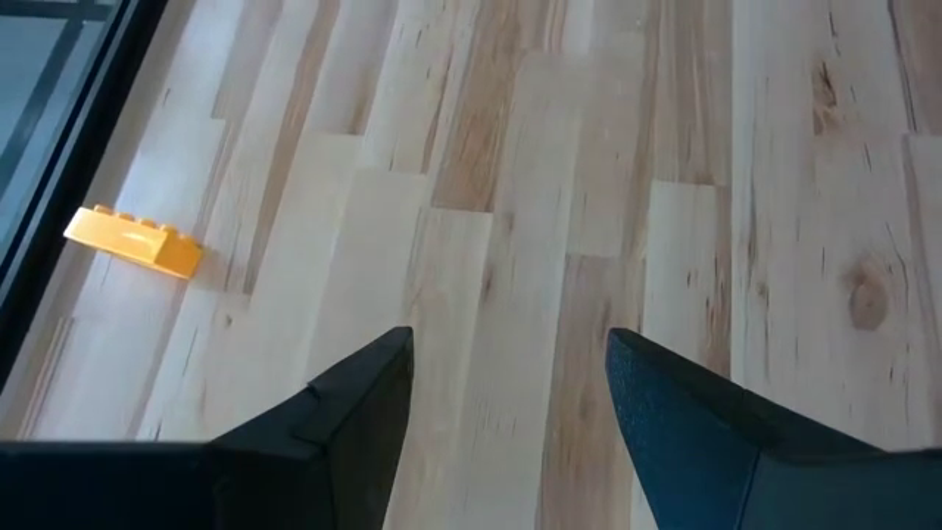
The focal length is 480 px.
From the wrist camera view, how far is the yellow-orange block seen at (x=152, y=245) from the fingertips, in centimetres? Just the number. 24.8
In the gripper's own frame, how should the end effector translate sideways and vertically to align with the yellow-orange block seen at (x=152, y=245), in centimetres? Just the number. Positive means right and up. -19.1, -2.2
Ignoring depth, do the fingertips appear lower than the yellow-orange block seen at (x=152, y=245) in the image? yes
